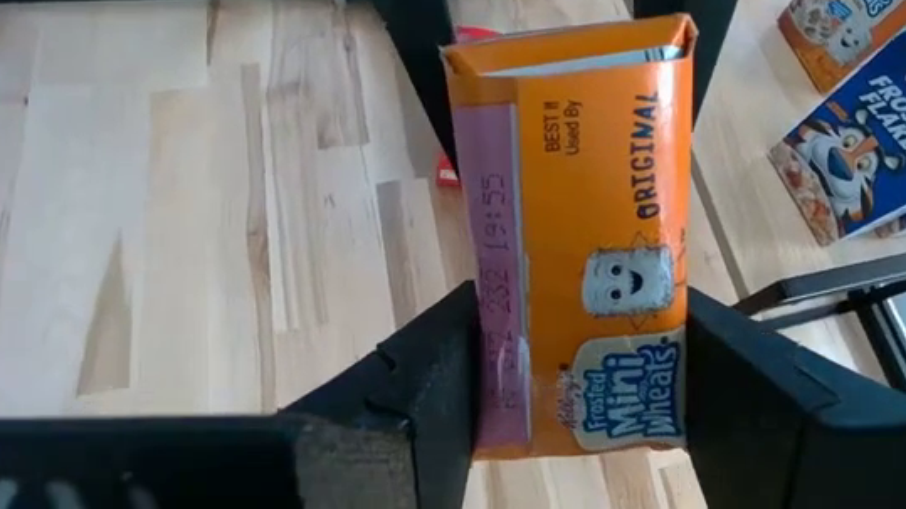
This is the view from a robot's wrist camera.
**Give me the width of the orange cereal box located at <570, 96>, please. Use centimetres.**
Just about 3.2 centimeters.

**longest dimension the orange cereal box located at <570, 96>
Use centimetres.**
6.8 centimeters, roughly.

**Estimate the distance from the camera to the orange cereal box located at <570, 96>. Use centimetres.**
Roughly 7.7 centimeters.

